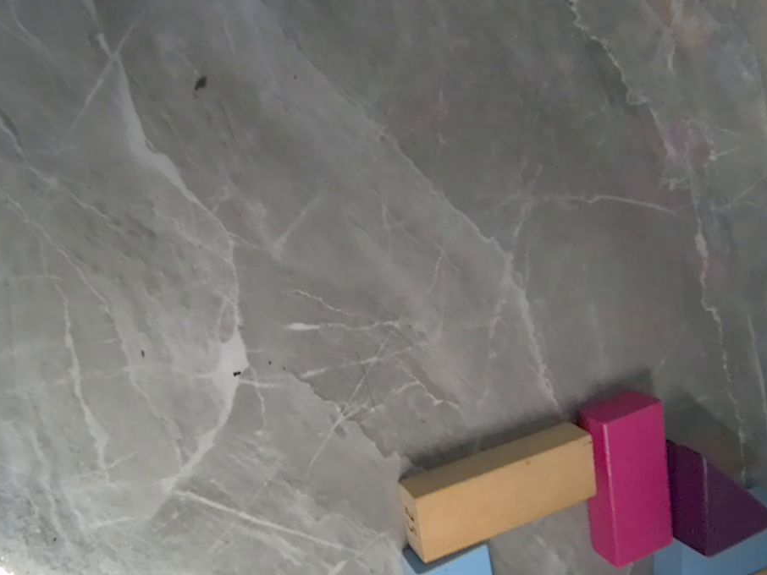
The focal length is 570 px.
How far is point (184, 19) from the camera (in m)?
0.166
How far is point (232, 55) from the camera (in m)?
0.171
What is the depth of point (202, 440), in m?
0.185
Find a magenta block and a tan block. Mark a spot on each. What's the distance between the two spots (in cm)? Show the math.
Magenta block: pixel (628, 510), depth ≈ 22.6 cm
Tan block: pixel (526, 478), depth ≈ 21.0 cm
Difference in the image plane ≈ 4.9 cm
Depth difference = 22.6 - 21.0 = 1.6 cm
Total distance = √(difference in the image plane² + depth difference²) = √(4.9² + 1.6²) = 5.2 cm
